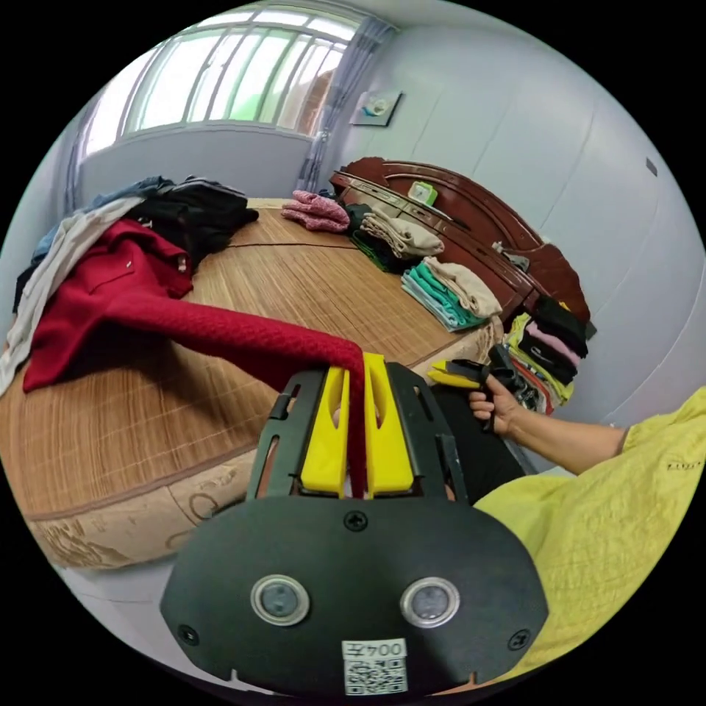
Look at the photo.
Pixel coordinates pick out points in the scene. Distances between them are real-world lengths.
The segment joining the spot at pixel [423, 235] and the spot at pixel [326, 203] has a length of 60.4 cm.
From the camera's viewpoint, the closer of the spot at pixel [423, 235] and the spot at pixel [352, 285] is the spot at pixel [352, 285].
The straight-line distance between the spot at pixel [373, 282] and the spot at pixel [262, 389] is 73.4 cm.
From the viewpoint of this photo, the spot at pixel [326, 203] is 103.1 cm away.
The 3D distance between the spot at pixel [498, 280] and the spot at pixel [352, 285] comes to 98.5 cm.
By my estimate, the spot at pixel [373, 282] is 94.5 cm from the camera.
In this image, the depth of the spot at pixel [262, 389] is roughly 43.2 cm.
